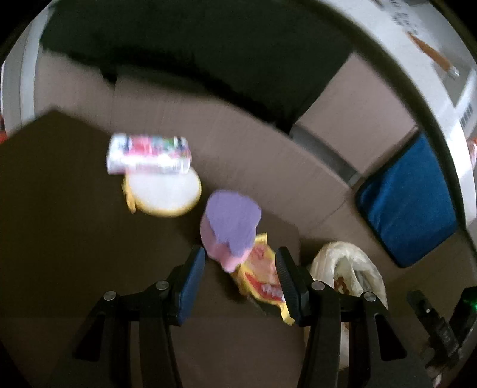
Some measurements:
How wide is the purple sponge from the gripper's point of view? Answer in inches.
about 2.3 inches
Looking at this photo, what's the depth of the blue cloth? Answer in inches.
about 9.6 inches
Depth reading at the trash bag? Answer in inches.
about 10.7 inches
